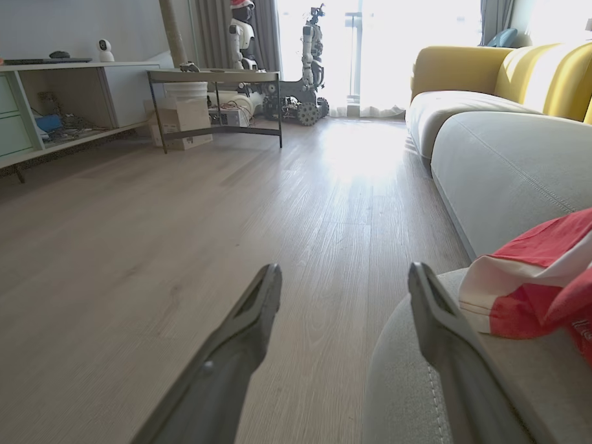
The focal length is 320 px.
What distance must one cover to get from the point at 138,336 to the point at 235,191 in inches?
34.78

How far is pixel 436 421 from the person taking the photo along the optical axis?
0.194 meters

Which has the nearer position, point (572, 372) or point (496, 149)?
point (572, 372)

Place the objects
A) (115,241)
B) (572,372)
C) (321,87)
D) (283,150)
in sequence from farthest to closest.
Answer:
1. (321,87)
2. (283,150)
3. (115,241)
4. (572,372)

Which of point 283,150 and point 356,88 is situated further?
point 356,88

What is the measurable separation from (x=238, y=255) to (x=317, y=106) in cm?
253.7

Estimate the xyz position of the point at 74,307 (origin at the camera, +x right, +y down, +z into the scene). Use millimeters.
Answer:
(-531, 206, 850)

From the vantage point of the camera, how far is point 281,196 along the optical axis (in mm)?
1466

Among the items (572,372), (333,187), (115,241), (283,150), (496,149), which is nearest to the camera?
(572,372)

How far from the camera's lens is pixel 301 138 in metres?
2.616

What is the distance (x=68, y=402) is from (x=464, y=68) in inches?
111.99

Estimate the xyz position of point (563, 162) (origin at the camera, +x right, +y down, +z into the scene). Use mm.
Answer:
(536, -119, 576)

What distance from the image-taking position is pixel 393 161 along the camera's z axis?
1928mm

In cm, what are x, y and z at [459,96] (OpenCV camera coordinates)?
(95.6, -74.2, 178.1)

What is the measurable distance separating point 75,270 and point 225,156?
1.262m

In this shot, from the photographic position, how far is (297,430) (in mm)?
518

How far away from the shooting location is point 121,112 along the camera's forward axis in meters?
2.032

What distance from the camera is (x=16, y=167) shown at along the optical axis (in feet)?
5.699

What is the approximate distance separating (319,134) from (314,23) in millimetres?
1090

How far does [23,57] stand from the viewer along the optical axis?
189.5 centimetres

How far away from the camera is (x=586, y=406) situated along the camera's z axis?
0.157 meters

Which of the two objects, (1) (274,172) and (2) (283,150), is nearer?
(1) (274,172)

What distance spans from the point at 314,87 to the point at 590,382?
328.3cm
